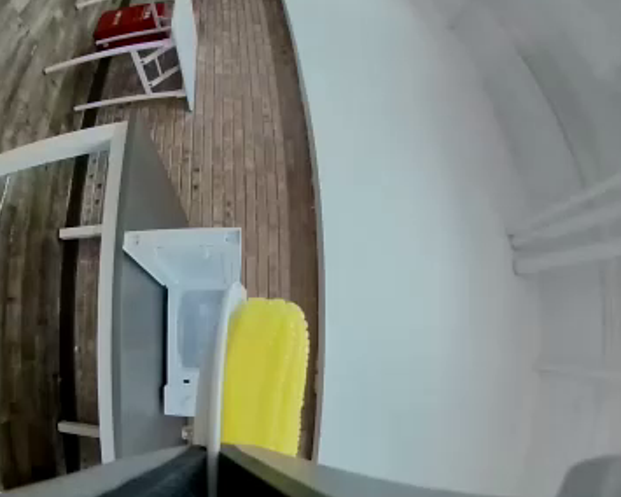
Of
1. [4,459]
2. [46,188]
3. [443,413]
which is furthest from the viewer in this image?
[443,413]

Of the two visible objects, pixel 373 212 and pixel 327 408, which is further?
pixel 373 212

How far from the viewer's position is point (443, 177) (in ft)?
5.603

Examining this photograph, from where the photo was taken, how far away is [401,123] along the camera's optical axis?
5.709ft

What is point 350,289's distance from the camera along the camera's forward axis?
1327 millimetres

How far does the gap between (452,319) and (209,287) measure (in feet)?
4.329

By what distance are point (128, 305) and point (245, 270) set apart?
86.9cm

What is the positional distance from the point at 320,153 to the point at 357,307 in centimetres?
82.5

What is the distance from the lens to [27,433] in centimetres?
51.2

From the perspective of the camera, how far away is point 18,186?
74.4 cm

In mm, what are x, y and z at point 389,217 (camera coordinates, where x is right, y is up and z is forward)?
(415, 166, 1501)

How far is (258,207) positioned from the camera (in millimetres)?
1459

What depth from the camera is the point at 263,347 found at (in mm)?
134

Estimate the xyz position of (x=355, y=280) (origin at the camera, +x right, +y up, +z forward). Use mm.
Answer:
(223, -152, 1347)

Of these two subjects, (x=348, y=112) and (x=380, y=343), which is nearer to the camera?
(x=380, y=343)

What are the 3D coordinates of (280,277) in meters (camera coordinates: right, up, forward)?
(-0.149, -0.146, 1.382)

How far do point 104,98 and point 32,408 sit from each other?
1970 mm

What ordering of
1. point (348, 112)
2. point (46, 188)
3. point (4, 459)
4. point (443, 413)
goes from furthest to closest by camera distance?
1. point (348, 112)
2. point (443, 413)
3. point (46, 188)
4. point (4, 459)

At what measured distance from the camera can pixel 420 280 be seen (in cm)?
145.7

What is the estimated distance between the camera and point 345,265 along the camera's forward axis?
1.353 metres

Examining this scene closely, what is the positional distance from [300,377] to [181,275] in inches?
24.61

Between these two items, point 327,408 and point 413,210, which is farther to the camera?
point 413,210

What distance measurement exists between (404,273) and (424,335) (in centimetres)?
33.1
